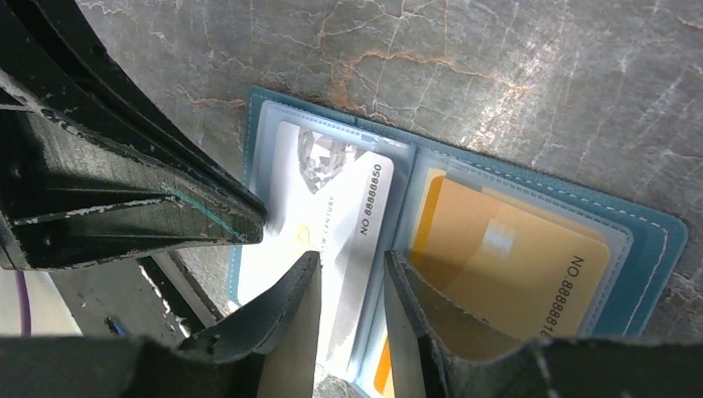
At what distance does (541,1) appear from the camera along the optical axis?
11.7 cm

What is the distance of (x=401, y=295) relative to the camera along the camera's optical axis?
0.10 m

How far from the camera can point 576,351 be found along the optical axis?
3.2 cm

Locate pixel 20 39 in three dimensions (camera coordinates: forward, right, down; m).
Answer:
(0.117, -0.088, -0.043)

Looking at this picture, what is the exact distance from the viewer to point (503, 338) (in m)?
0.07

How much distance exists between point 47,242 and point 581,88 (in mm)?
177

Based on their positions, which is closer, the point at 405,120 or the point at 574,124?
the point at 574,124

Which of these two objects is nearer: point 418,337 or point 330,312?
point 418,337

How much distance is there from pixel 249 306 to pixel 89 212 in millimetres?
85

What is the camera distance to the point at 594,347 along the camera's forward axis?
1.28 inches

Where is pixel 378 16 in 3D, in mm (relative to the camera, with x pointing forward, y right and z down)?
(147, 9, -61)

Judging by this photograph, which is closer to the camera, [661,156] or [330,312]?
[661,156]

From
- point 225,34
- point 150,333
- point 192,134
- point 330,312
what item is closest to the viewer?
point 330,312

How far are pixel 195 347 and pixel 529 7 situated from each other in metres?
0.12

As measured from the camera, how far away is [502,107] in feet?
0.41

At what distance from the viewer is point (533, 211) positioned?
12.2 centimetres

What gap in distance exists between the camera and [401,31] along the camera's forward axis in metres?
0.14

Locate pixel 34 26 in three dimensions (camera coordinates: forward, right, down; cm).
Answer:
(12.8, -9.2, -5.0)

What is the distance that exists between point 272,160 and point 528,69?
103mm

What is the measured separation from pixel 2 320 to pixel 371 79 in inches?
21.29

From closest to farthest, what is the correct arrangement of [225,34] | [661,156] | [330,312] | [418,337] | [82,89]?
[418,337] < [661,156] < [82,89] < [330,312] < [225,34]

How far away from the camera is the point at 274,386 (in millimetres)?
63

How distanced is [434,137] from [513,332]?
64mm
